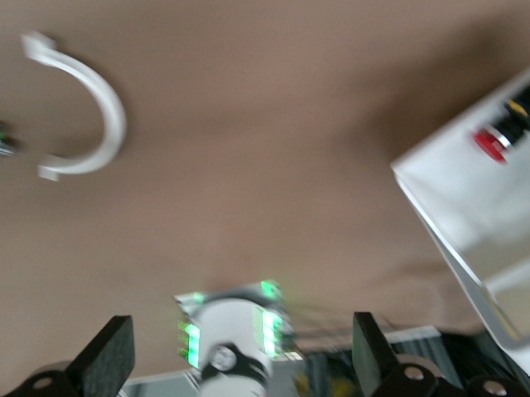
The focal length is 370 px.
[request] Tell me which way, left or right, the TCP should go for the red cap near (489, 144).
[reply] It's right for the red cap near (489, 144).
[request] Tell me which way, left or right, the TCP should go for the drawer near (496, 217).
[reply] It's right for the drawer near (496, 217).
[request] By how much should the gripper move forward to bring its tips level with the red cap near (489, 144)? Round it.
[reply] Approx. 20cm.
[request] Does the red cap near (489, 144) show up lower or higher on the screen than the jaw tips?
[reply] The red cap near (489, 144) is higher in the photo.
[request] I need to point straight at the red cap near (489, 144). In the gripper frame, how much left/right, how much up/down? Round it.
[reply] Move the gripper 22cm right and 8cm up.
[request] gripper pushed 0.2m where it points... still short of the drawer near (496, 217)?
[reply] Yes.
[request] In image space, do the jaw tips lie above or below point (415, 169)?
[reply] The jaw tips appear below point (415, 169) in the photo.
